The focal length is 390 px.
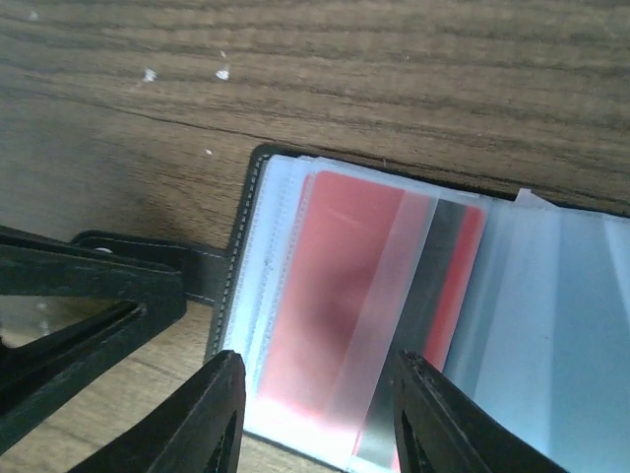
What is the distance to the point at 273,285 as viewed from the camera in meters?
0.130

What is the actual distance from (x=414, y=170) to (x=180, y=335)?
108mm

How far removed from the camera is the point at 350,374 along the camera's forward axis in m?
0.123

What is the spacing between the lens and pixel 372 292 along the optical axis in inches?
4.74

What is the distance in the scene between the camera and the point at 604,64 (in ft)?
0.381

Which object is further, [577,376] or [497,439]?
[577,376]

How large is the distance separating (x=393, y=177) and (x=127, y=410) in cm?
14.0

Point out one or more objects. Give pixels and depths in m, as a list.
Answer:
- red credit card [345, 286]: 0.123 m

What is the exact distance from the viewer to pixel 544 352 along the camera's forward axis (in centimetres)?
10.8

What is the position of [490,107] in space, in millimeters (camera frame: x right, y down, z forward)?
(58, -42, 124)

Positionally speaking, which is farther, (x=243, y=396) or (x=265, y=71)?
(x=265, y=71)

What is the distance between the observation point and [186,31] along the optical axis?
0.151m

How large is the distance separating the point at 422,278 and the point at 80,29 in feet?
0.574

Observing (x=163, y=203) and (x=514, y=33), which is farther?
(x=163, y=203)

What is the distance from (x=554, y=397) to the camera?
10.7cm

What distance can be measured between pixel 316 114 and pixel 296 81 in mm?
15

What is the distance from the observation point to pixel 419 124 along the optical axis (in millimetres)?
129

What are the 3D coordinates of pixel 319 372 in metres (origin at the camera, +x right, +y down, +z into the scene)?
(0.002, 0.045, 0.125)
